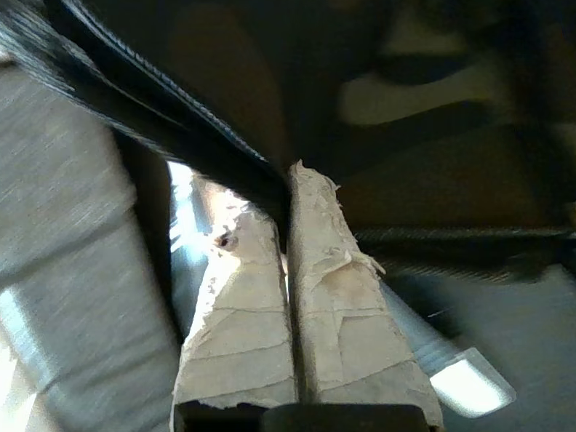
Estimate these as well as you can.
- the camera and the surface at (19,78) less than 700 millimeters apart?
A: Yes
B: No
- A
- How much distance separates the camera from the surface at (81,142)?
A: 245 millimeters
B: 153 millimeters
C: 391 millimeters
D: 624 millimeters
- D
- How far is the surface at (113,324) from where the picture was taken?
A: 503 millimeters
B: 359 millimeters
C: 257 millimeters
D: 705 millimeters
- D
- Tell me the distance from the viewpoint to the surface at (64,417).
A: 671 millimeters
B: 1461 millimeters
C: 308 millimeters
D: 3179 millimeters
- A
